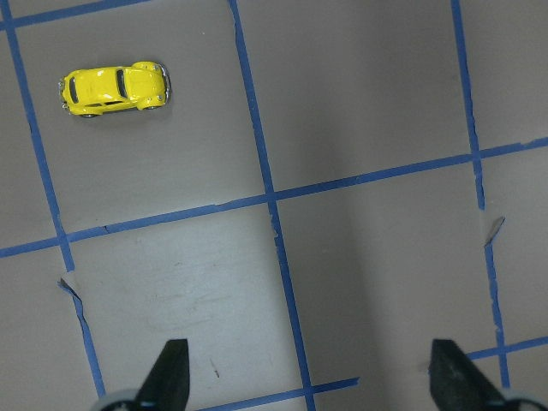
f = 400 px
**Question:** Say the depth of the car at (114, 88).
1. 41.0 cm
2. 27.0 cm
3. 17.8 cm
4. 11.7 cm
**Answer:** 1. 41.0 cm

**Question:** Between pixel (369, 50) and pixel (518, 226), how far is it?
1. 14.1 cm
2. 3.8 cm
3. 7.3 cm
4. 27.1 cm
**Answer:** 4. 27.1 cm

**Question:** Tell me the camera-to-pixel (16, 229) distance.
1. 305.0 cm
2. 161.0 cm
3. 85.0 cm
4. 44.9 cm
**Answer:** 4. 44.9 cm

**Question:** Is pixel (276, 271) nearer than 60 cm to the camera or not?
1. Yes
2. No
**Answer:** 1. Yes

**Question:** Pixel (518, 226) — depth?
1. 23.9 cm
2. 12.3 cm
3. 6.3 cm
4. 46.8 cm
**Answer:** 4. 46.8 cm

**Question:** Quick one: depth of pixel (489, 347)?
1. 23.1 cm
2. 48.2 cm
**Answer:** 2. 48.2 cm

